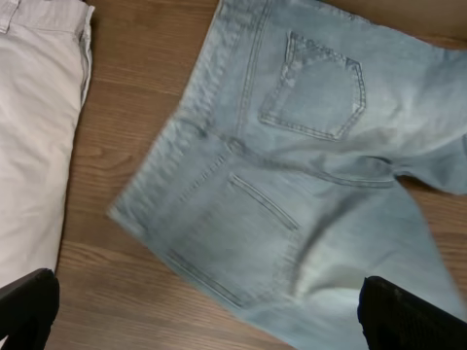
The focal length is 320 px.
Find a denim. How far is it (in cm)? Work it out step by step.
Position in the image: (330, 107)
Edge pixels: (265, 329), (383, 27)
Size in pixels = sqrt((383 - 265)^2 + (329 - 27)^2) = 324 px
Physical size: about 42.6 cm
Depth = focal length * physical size / size in pixels = 320 * 42.6 / 324 = 42.1 cm
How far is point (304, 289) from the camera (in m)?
0.397
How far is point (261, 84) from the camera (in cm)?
41.7
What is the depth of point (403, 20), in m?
0.417
